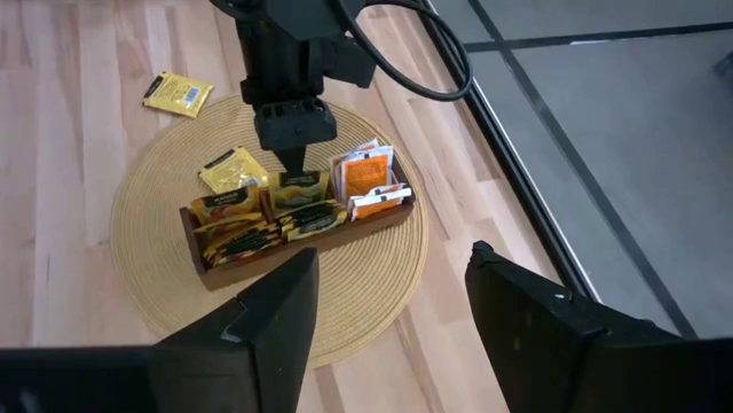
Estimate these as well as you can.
Quick one: is the yellow sachet at (176, 93) under 3 centimetres wide? Yes or no? Answer: No.
So how far away from us is the yellow sachet at (176, 93) in this picture? Answer: I'd say 49.9 centimetres.
